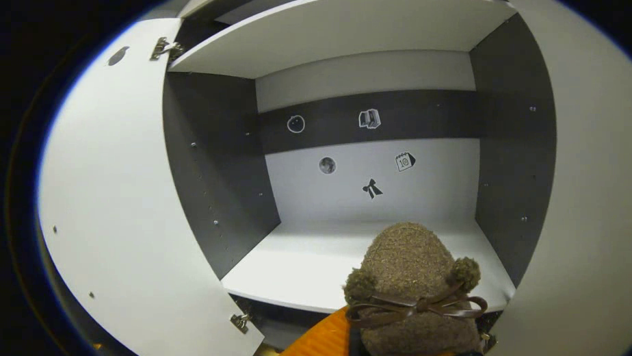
Query: Work out how far pixel 298,261 is from the brown fuzzy shoe located at 412,285. Report lengths in centimeters.
Result: 31.9
Query: Tell me how far into the scene the brown fuzzy shoe located at 412,285 sits, measured from the camera. Report lengths in centimeters.
Result: 9.3
Query: If you measured straight from pixel 206,92 to pixel 367,296 with a ruler, what would you get in centimeters?
Result: 45.8
